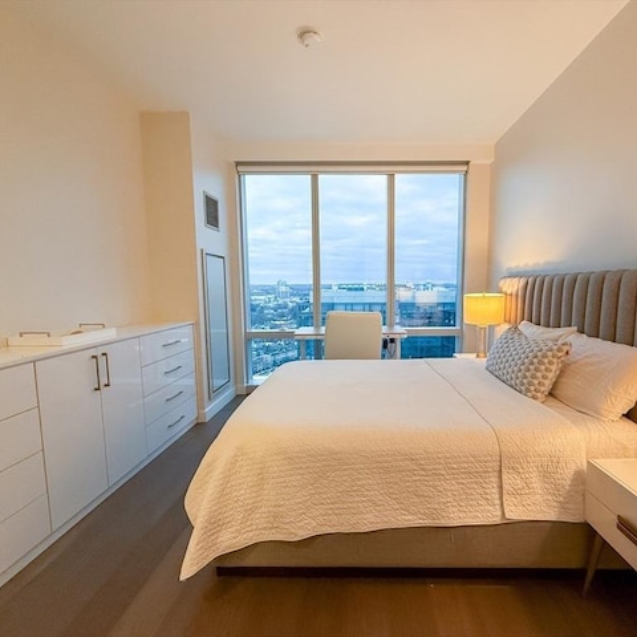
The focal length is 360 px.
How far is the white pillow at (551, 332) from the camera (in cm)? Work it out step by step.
Edge pixels: (517, 326), (576, 333)
Physical size: about 33.7 cm
Apparent size = sqrt((576 - 517)^2 + (333 - 326)^2) = 59 px
Depth = focal length * physical size / apparent size = 360 * 33.7 / 59 = 205.6 cm
